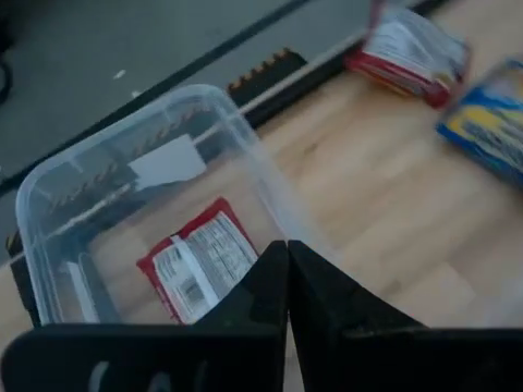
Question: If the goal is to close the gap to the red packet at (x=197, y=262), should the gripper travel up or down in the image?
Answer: Down.

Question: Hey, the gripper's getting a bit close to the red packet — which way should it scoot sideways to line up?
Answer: Left.

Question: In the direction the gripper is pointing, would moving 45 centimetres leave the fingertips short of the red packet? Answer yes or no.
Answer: No.

